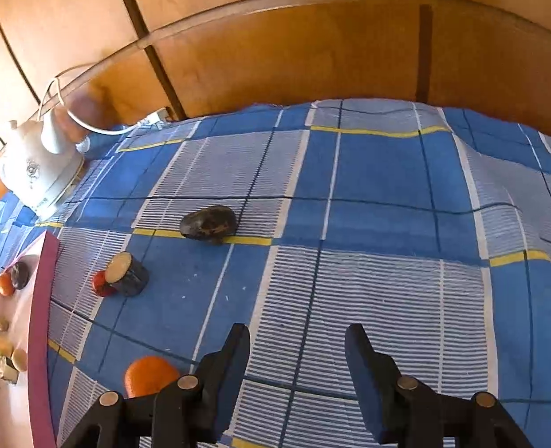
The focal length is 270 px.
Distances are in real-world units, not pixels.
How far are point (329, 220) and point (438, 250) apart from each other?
0.093 metres

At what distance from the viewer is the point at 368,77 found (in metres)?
0.318

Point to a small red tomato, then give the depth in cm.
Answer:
(101, 283), 21.8 cm

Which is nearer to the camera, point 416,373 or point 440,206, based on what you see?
point 416,373

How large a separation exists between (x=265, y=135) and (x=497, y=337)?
1.018 ft

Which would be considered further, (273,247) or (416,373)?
(273,247)

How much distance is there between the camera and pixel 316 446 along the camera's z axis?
12.2 cm

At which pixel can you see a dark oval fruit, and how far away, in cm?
[210,224], 21.2 cm

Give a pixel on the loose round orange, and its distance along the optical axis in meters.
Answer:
[151,376], 0.143 meters

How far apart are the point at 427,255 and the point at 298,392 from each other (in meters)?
0.137

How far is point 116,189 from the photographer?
1.107 ft

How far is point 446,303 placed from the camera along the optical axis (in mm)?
159

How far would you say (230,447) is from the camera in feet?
0.431

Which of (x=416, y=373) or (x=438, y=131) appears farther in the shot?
(x=438, y=131)

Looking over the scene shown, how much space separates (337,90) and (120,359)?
1.337 feet

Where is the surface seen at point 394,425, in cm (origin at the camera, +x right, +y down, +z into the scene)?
(3.1, 5.3, 5.3)

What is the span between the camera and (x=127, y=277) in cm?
21.3

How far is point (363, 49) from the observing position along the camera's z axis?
289 mm

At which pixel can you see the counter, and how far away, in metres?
[391,214], 0.213 metres

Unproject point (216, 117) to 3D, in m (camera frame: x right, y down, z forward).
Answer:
(-0.088, -0.159, 0.379)

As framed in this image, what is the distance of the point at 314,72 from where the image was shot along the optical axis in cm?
33.4
